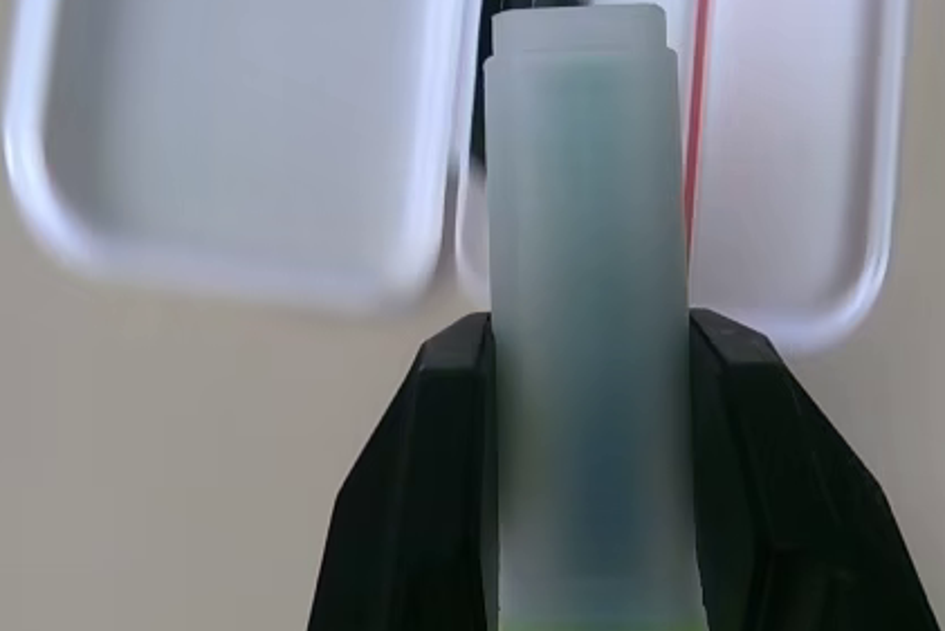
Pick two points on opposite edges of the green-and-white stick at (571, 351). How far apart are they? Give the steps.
True size ≈ 2.3 cm
Edge pixels: (497, 355), (687, 347)
Size in the image = √((687 − 497)² + (355 − 347)²) = 190 px
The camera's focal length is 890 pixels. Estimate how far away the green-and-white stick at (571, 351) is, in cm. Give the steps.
Depth = focal length × true size / size in the image = 890 × 2.3 / 190 = 10.8 cm
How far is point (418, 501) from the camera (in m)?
0.08
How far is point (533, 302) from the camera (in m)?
0.11
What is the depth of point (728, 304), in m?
0.17
